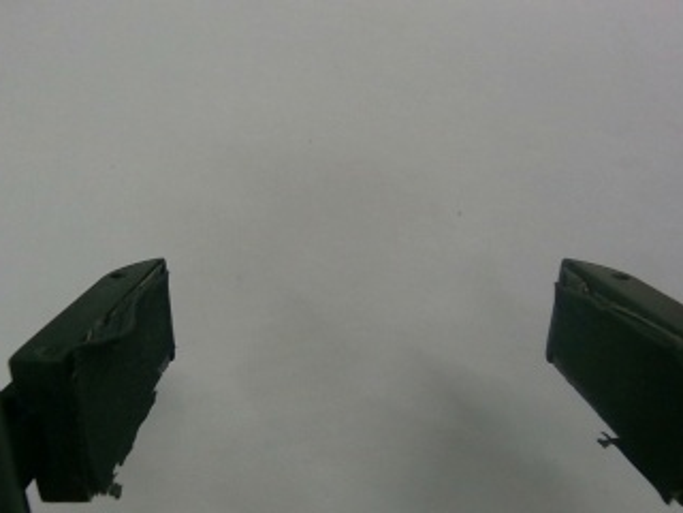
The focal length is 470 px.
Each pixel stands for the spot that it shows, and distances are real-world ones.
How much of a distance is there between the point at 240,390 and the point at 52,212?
0.084m

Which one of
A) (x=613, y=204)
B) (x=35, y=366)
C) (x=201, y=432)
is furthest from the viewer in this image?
(x=613, y=204)

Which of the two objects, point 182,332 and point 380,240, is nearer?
point 182,332

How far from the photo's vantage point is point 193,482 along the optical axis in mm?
108

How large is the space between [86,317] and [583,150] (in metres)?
0.173

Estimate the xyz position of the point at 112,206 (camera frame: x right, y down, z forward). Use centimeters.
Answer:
(-7.3, -1.6, 14.4)

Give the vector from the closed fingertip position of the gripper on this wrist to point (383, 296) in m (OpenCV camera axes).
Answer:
(0.009, 0.005, 0.024)

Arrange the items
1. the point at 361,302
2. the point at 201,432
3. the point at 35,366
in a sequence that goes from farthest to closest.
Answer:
the point at 361,302 → the point at 201,432 → the point at 35,366

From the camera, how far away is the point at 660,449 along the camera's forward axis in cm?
7.0

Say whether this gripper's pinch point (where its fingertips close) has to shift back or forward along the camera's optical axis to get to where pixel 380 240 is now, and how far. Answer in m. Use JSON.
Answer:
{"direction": "forward", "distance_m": 0.034}

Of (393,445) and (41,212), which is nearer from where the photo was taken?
(393,445)

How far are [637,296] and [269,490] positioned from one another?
8.7 centimetres

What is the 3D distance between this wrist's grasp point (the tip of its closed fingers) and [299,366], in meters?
0.030

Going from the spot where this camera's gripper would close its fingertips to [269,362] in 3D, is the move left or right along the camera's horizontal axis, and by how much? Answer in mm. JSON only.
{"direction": "left", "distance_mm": 23}

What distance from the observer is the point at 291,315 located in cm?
13.1

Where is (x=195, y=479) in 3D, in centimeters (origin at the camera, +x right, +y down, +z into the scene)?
(-3.5, 5.3, 10.8)

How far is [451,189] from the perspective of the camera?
160 mm

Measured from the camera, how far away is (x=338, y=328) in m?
0.131

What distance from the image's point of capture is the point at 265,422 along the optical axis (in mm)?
116

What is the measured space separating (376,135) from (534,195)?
0.192 ft

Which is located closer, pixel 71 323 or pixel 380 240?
pixel 71 323

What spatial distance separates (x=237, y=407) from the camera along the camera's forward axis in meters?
0.117

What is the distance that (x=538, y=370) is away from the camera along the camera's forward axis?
13.0 centimetres

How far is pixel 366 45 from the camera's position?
195 millimetres

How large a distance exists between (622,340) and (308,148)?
0.381ft

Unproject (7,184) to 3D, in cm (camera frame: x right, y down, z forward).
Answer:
(-10.9, -2.3, 14.5)
